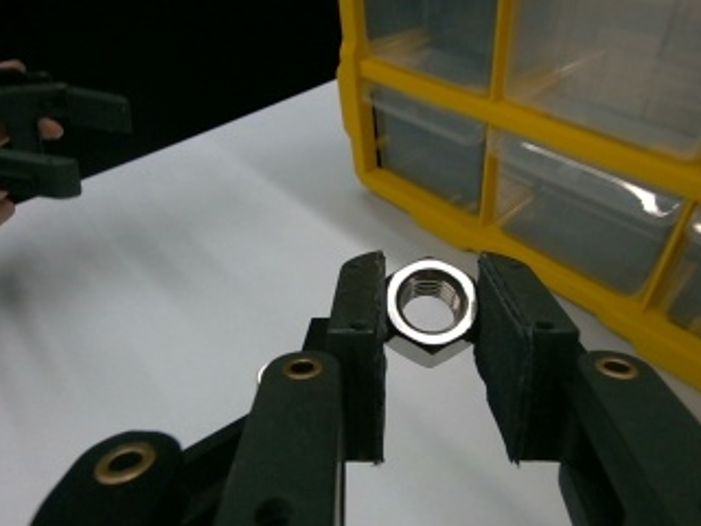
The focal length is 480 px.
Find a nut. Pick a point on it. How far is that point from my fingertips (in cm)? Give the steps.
Where the fingertips would meet: pixel (428, 290), depth ≈ 11.2 cm
Nut: pixel (428, 279), depth ≈ 11.1 cm
Ahead = object depth - fingertip depth = 11.1 - 11.2 = -0.1 cm
Right of the fingertips ≈ 0.0 cm
Down from the fingertips ≈ -0.3 cm
Straight-line distance = √(ahead² + right² + down²) = √((-0.1)² + 0.0² + (-0.3)²) = 0.3 cm
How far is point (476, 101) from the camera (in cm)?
29.1
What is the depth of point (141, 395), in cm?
28.9
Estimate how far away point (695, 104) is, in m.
0.21
